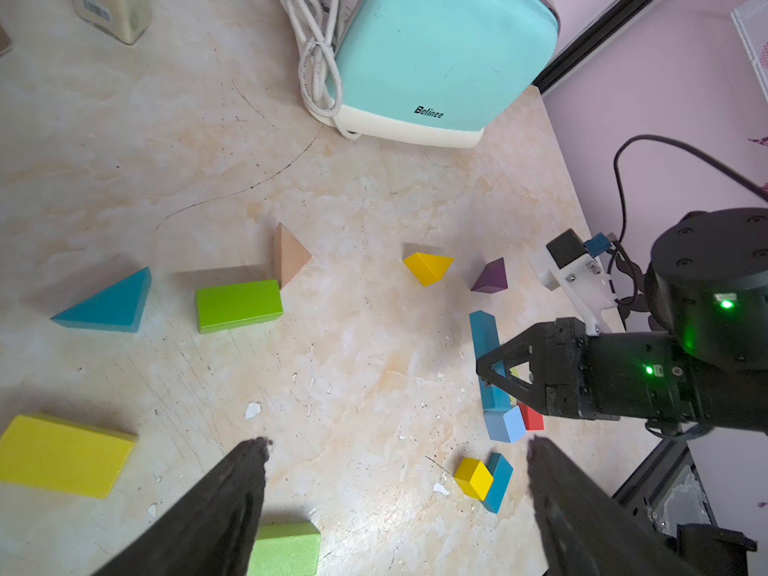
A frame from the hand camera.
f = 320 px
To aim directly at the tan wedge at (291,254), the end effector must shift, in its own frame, down.
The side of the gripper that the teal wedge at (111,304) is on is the left.
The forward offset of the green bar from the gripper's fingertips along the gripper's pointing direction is 5.9 in.
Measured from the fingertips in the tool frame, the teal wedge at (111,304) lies 7.2 in to the left, 0.9 in down and 4.6 in forward.
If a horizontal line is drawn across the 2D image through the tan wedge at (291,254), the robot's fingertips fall below it.
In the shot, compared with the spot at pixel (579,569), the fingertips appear higher.
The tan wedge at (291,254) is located 8.6 in from the end effector's fingertips.
